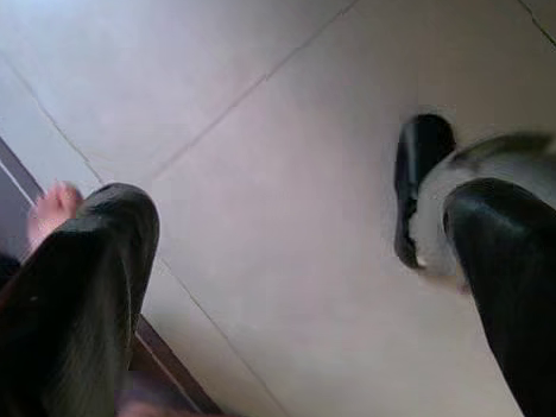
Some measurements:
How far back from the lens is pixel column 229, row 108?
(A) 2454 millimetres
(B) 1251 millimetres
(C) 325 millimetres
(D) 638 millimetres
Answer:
D
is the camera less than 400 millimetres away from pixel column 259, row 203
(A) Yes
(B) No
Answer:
B
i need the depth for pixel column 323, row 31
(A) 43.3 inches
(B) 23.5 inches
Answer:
B
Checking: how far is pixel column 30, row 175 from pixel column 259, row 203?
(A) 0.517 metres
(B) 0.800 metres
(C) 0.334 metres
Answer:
C
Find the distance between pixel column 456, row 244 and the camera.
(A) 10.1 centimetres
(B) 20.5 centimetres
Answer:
A
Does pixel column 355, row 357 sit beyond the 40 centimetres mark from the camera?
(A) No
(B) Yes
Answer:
B
